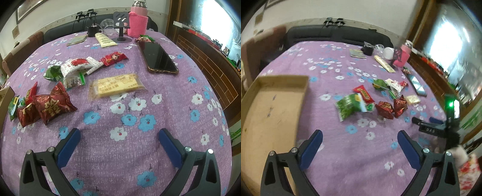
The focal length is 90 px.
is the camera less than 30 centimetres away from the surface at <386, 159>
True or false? True
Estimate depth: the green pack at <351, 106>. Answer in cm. 18.4
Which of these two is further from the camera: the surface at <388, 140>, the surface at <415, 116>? surface at <415, 116>
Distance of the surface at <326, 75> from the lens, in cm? 26.7
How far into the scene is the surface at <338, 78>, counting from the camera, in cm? 27.6
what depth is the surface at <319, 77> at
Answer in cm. 25.4
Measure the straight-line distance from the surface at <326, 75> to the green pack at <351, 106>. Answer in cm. 15.3
